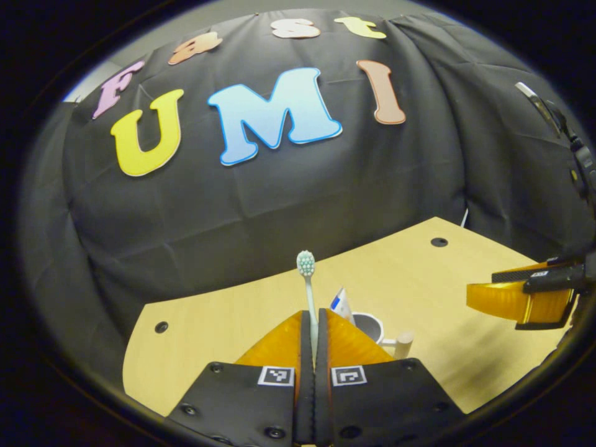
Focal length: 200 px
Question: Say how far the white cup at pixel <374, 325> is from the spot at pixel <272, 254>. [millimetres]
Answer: 491 millimetres

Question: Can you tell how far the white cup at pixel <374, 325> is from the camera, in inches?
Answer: 9.7 inches

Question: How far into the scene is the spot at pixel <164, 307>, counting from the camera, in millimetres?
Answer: 509 millimetres

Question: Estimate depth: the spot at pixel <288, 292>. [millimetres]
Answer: 506 millimetres

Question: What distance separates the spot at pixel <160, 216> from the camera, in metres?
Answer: 0.600 metres

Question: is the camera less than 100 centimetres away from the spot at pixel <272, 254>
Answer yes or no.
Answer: yes

